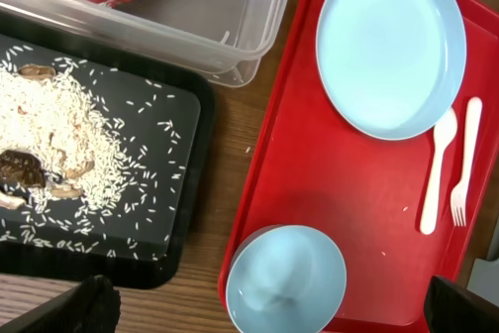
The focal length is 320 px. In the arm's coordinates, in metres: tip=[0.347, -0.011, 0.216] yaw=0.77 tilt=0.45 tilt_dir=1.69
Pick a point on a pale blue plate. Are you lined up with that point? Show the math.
Pale blue plate: at (391, 45)
Going straight down, the gripper lands at: (205, 190)
Offset right in the image: about 0.201 m
Offset up in the image: about 0.155 m
Image right, in the arm's axes = (cos(yaw), sin(yaw)) = (cos(0.77), sin(0.77)) = (0.718, 0.696)
Image up, in the arm's axes = (-sin(yaw), cos(yaw)) = (-0.696, 0.718)
Move = offset right * image right + offset up * image up = 0.201 * (0.718, 0.696) + 0.155 * (-0.696, 0.718) = (0.036, 0.251) m
New position = tip + move = (0.347, -0.011) + (0.036, 0.251) = (0.383, 0.240) m
Length of the move = sqrt(0.036^2 + 0.251^2) = 0.254 m
Lined up (within 0.02 m)? 0.254 >= 0.02, so no
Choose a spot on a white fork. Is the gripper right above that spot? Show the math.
White fork: at (474, 105)
Going straight down, the gripper lands at: (205, 190)
Offset right in the image: about 0.320 m
Offset up in the image: about 0.096 m
Image right, in the arm's axes = (cos(yaw), sin(yaw)) = (cos(0.77), sin(0.77)) = (0.718, 0.696)
Image up, in the arm's axes = (-sin(yaw), cos(yaw)) = (-0.696, 0.718)
Move = offset right * image right + offset up * image up = 0.320 * (0.718, 0.696) + 0.096 * (-0.696, 0.718) = (0.163, 0.292) m
New position = tip + move = (0.347, -0.011) + (0.163, 0.292) = (0.510, 0.281) m
Length of the move = sqrt(0.163^2 + 0.292^2) = 0.334 m
Lined up (within 0.02 m)? 0.334 >= 0.02, so no
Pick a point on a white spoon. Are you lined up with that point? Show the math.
White spoon: at (446, 127)
Going straight down, the gripper lands at: (205, 190)
Offset right in the image: about 0.279 m
Offset up in the image: about 0.069 m
Image right, in the arm's axes = (cos(yaw), sin(yaw)) = (cos(0.77), sin(0.77)) = (0.718, 0.696)
Image up, in the arm's axes = (-sin(yaw), cos(yaw)) = (-0.696, 0.718)
Move = offset right * image right + offset up * image up = 0.279 * (0.718, 0.696) + 0.069 * (-0.696, 0.718) = (0.152, 0.244) m
New position = tip + move = (0.347, -0.011) + (0.152, 0.244) = (0.499, 0.233) m
Length of the move = sqrt(0.152^2 + 0.244^2) = 0.287 m
Lined up (within 0.02 m)? 0.287 >= 0.02, so no
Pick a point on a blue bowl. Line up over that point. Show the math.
Blue bowl: at (287, 273)
Going straight down, the gripper lands at: (205, 190)
Offset right in the image: about 0.087 m
Offset up in the image: about -0.091 m
Image right, in the arm's axes = (cos(yaw), sin(yaw)) = (cos(0.77), sin(0.77)) = (0.718, 0.696)
Image up, in the arm's axes = (-sin(yaw), cos(yaw)) = (-0.696, 0.718)
Move = offset right * image right + offset up * image up = 0.087 * (0.718, 0.696) + (-0.091) * (-0.696, 0.718) = (0.126, -0.005) m
New position = tip + move = (0.347, -0.011) + (0.126, -0.005) = (0.473, -0.016) m
Length of the move = sqrt(0.126^2 + (-0.005)^2) = 0.126 m
Lined up already (within 0.02 m)? 0.126 >= 0.02, so no
